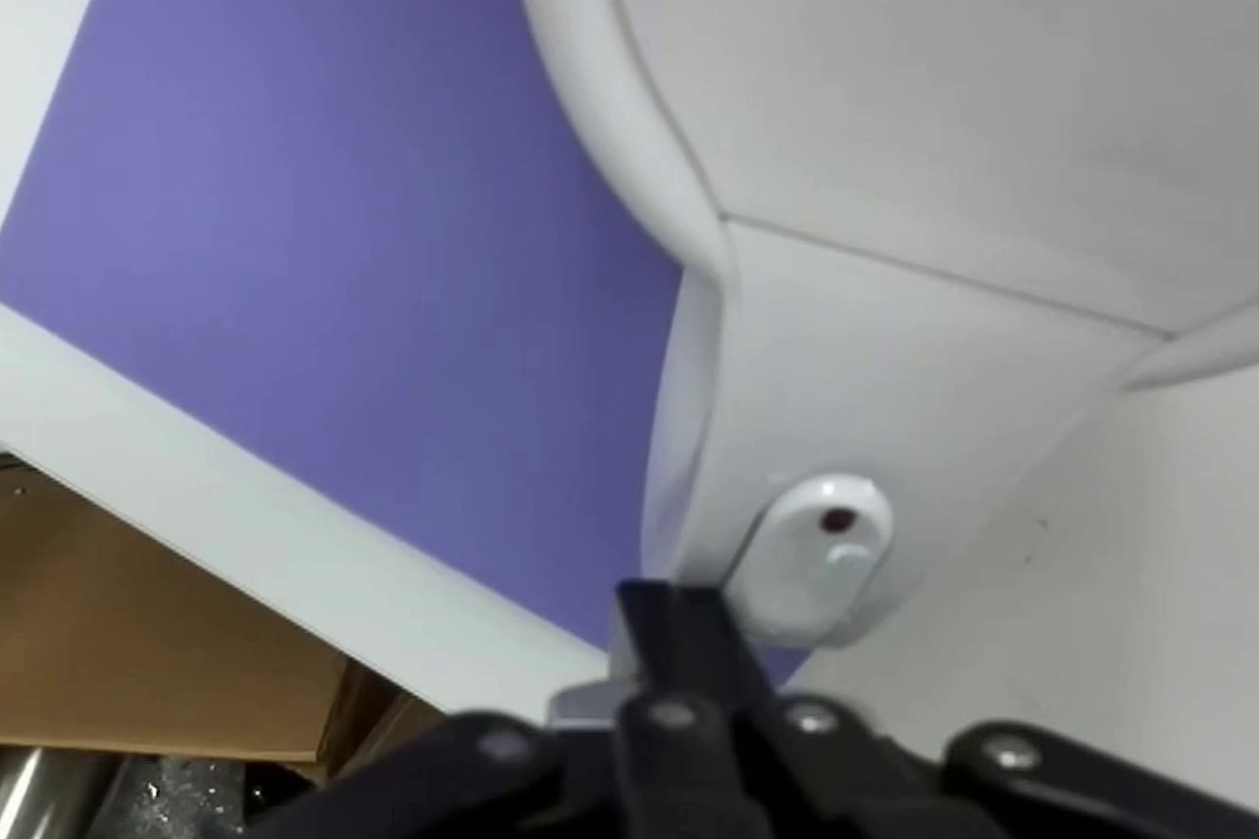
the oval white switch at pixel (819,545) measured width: 18 mm
